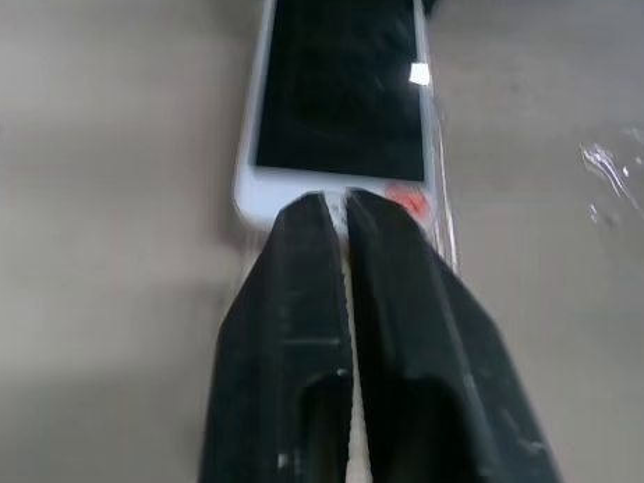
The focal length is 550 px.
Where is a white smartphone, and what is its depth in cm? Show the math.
Location: (338, 116)
Opposite edges: (248, 90), (430, 90)
Span in the image = 430 − 248 = 182 px
Real span ≈ 5.8 cm
Distance = focal length × real span ÷ span in the image = 550 × 5.8 ÷ 182 = 17.5 cm
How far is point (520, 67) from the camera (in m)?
0.217
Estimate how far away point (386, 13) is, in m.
0.195
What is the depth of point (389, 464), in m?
0.065
